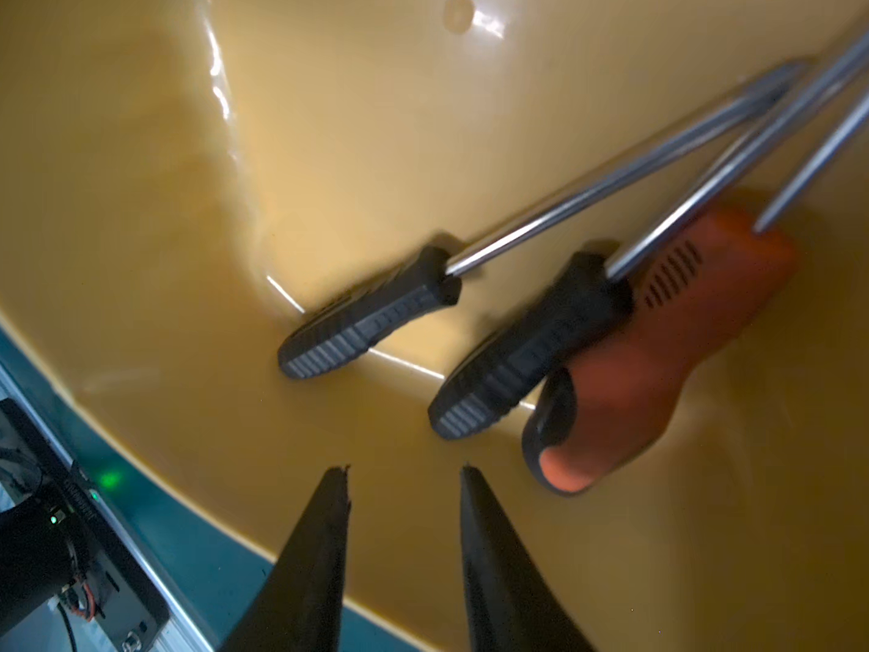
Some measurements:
* **the screwdriver at column 583, row 306 along-axis offset from fingertips (cm):** 1.9
* **the orange handle at column 660, row 339 separation from fingertips (cm):** 7.0
* **fingertip-to-screwdriver at column 583, row 306 lateral offset (cm; use signs: + is right):** 4.4
* **TCP correction for the black handle at column 384, row 304 (cm; positive means right and down):** (-0.3, -3.1)
* **Image vertical correction to aim the jaws at the screwdriver at column 583, row 306:** up
